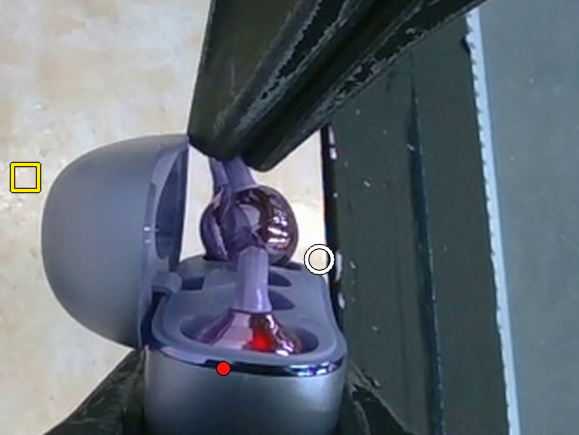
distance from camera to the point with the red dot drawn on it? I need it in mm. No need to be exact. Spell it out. Ninety-eight millimetres
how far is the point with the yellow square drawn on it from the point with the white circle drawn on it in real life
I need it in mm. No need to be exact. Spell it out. One hundred fifty-one millimetres
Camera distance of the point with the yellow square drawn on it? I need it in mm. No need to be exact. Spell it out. Three hundred seventeen millimetres
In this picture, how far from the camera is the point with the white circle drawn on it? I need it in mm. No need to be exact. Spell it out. Four hundred two millimetres
